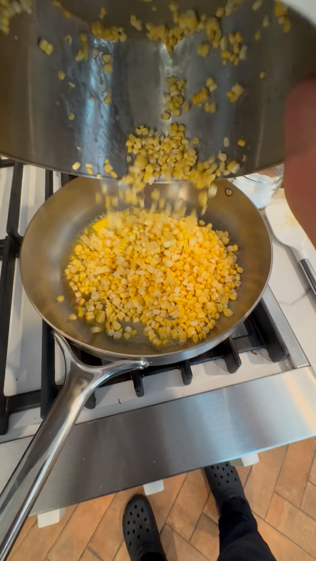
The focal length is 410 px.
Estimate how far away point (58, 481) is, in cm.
40.2
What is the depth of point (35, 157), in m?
0.384
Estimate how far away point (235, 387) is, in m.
0.444
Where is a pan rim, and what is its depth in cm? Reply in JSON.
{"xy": [158, 355], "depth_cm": 40.1}
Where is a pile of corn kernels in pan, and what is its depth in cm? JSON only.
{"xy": [153, 275], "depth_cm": 51.2}
